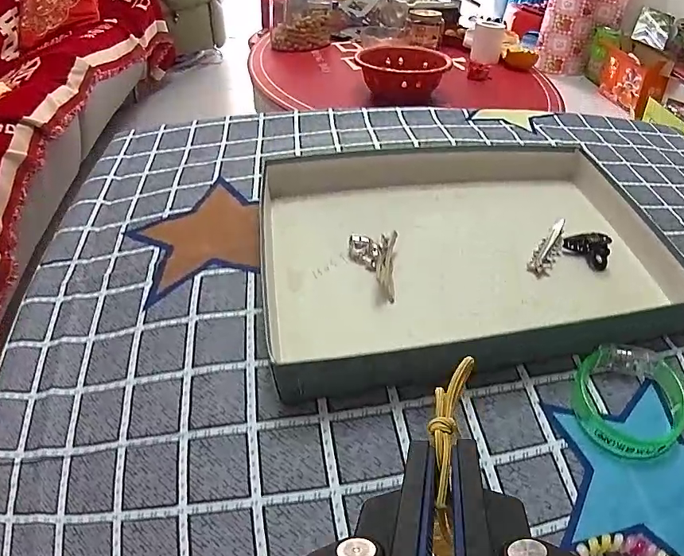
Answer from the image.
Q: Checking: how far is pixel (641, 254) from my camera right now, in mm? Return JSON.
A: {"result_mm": 342}
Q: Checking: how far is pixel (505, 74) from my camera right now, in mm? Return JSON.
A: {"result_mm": 1031}
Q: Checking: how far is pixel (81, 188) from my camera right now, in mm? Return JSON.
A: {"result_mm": 451}
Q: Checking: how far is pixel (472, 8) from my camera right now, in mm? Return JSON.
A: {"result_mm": 3580}
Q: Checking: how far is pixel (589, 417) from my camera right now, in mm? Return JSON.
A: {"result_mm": 233}
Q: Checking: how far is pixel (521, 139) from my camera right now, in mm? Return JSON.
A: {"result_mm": 502}
